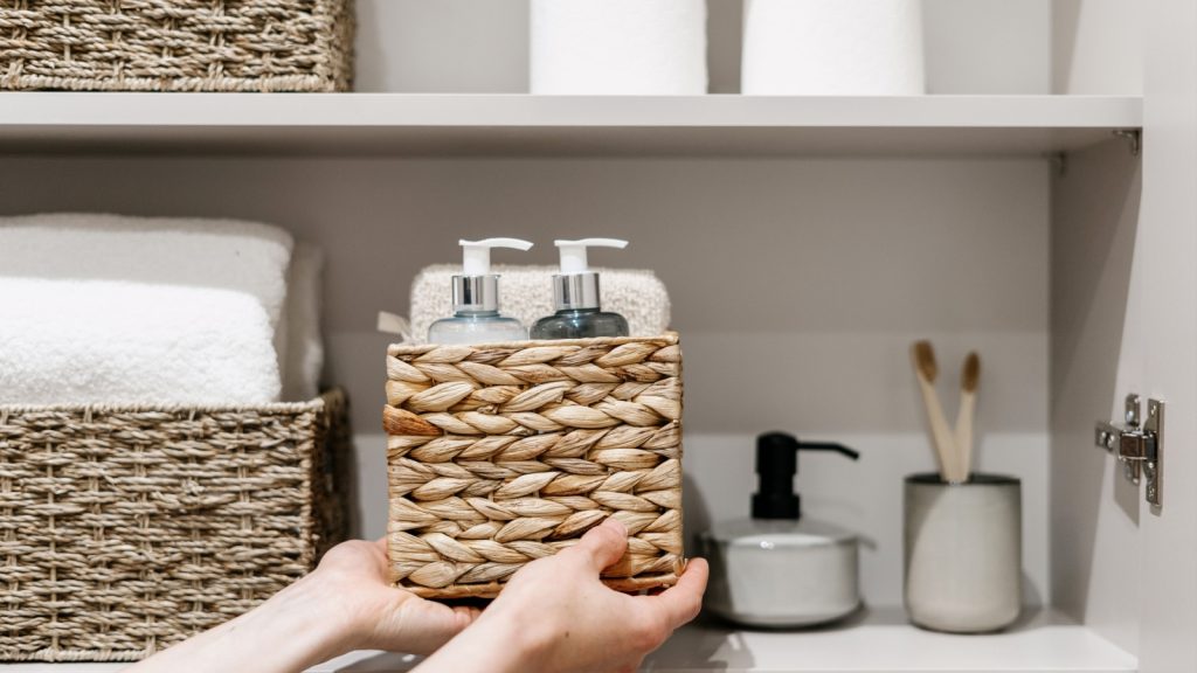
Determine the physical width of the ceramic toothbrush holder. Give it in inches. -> Looks like 3 inches.
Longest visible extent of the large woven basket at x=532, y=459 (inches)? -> close to 7 inches
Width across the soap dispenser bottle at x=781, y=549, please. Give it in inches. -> roughly 4 inches
